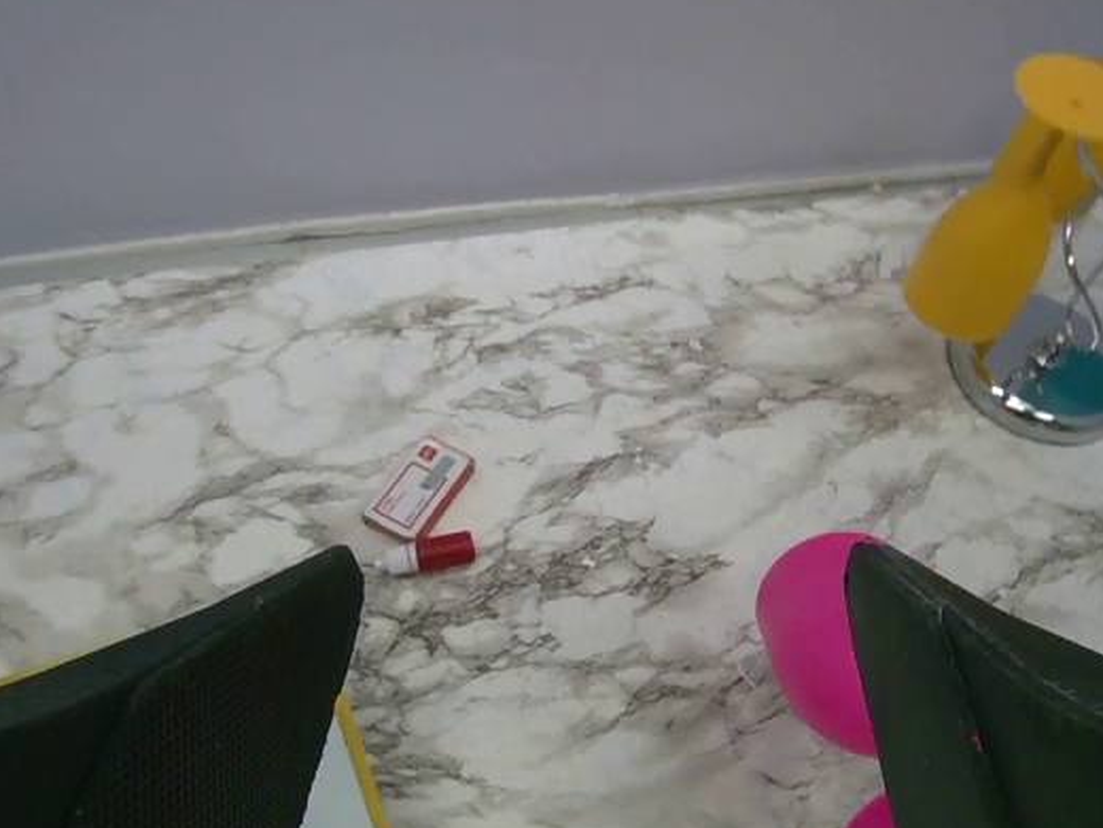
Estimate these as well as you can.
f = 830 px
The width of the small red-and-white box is 1.6 inches.
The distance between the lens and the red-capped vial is 19.8 inches.
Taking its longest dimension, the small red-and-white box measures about 2.7 inches.
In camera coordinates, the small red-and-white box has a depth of 20.9 inches.
